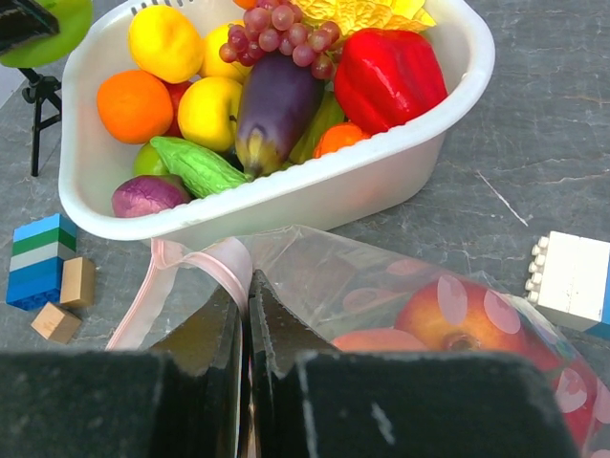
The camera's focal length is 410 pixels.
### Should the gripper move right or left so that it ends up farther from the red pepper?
left

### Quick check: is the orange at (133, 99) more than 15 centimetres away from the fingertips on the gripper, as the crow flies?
yes

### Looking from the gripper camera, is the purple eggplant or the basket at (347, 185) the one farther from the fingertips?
the purple eggplant

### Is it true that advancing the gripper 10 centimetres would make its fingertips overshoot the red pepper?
no

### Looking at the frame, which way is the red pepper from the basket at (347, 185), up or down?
up

